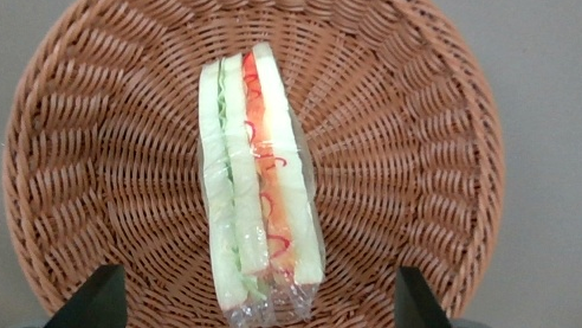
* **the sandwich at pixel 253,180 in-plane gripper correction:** 0.8 centimetres to the left, 2.0 centimetres up
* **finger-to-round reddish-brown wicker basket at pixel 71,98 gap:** 18.5 centimetres
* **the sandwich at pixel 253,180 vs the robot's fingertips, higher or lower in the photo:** higher
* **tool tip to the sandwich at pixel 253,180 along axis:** 5.1 centimetres
